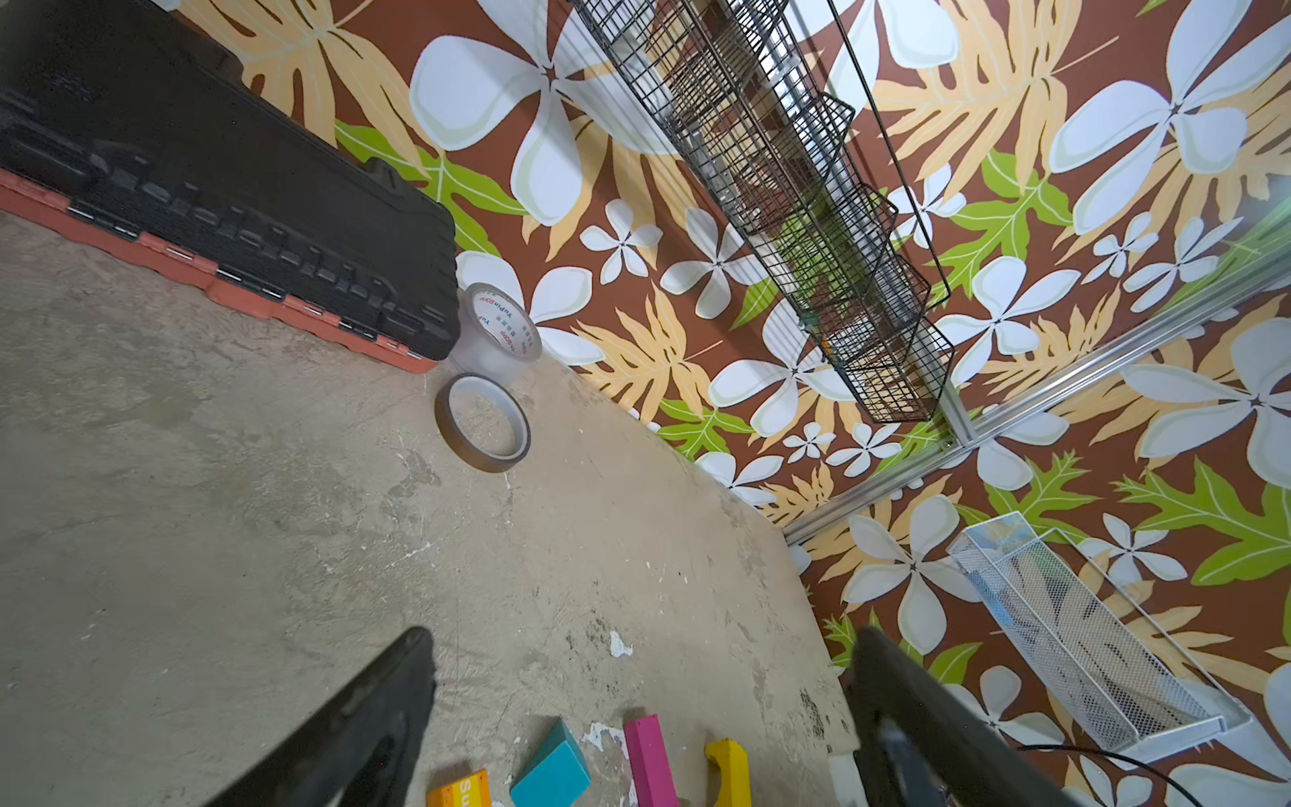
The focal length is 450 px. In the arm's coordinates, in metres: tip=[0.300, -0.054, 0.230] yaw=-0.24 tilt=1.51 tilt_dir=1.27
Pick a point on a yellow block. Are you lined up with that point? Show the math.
Yellow block: at (723, 752)
Spot straight below the gripper: below the image
Offset right in the image ≈ 0.325 m
Offset up in the image ≈ 0.135 m
Image right, in the arm's axes = (cos(yaw), sin(yaw)) = (cos(-0.24), sin(-0.24)) = (0.971, -0.238)
Image up, in the arm's axes = (-sin(yaw), cos(yaw)) = (0.238, 0.971)
Move = offset right * image right + offset up * image up = 0.325 * (0.971, -0.238) + 0.135 * (0.238, 0.971) = (0.348, 0.054) m
New position = tip + move = (0.300, -0.054) + (0.348, 0.054) = (0.648, 0.000) m
Length of the move = sqrt(0.348^2 + 0.054^2) = 0.352 m
Lined up (within 0.02 m)? 0.352 >= 0.02, so no
